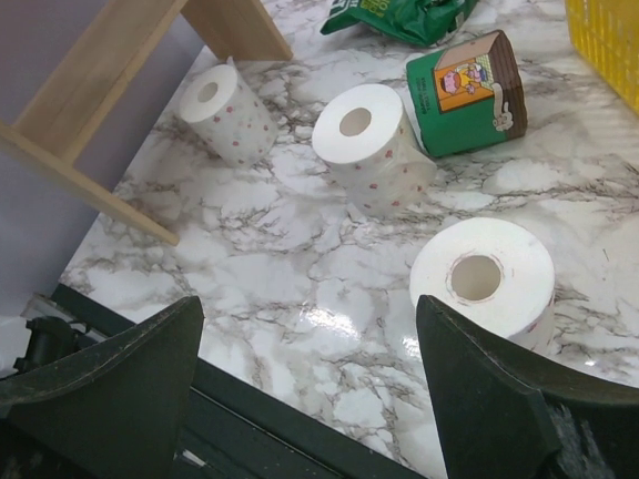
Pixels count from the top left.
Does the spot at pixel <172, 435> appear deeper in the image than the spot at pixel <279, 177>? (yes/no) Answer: No.
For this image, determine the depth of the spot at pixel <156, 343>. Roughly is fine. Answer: ~4 inches.
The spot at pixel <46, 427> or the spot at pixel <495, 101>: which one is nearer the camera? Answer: The spot at pixel <46, 427>.
